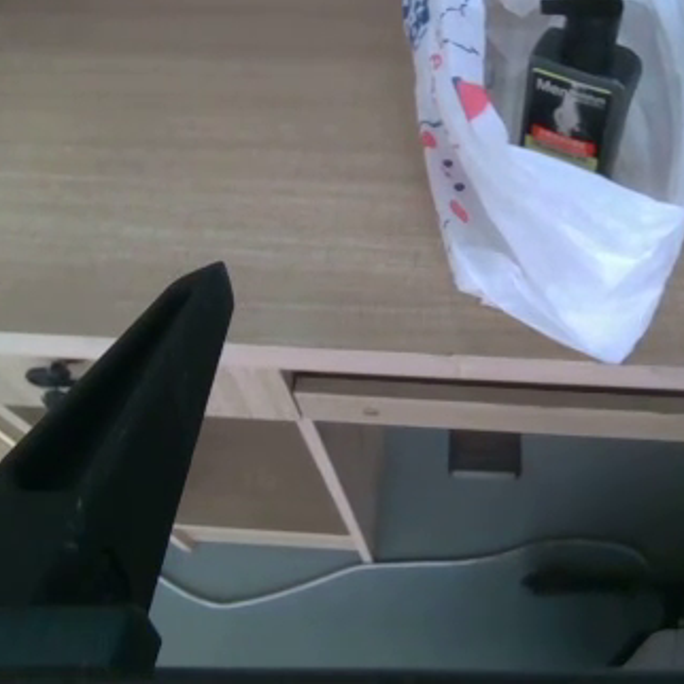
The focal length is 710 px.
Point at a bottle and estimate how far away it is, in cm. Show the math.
Position in the image: (585, 69)
Edge pixels: (529, 66), (633, 88)
Size in pixels = sqrt((633 - 529)^2 + (88 - 66)^2) = 106 px
Physical size ≈ 5.9 cm
Distance from the camera = focal length * physical size / size in pixels = 710 * 5.9 / 106 = 39.5 cm
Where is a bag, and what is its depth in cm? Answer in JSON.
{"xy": [559, 236], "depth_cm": 33.4}
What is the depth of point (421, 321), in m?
0.412
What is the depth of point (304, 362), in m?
0.411
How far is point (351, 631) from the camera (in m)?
0.953
